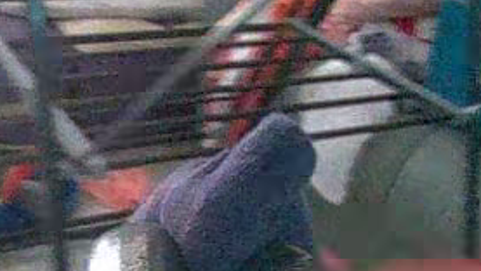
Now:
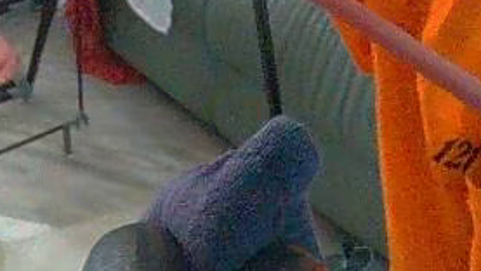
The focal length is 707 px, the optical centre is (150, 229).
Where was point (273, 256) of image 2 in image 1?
on the gripper
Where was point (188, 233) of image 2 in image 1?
on the gripper
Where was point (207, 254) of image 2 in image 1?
on the gripper
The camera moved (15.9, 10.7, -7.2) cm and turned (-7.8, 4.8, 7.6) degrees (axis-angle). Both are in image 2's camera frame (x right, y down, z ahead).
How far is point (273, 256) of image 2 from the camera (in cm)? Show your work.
In image 1: it moves with the camera, so can't triangulate
Estimated depth ≈ 8.1 cm
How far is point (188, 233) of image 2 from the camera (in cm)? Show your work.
In image 1: it moves with the camera, so can't triangulate
Estimated depth ≈ 8.5 cm
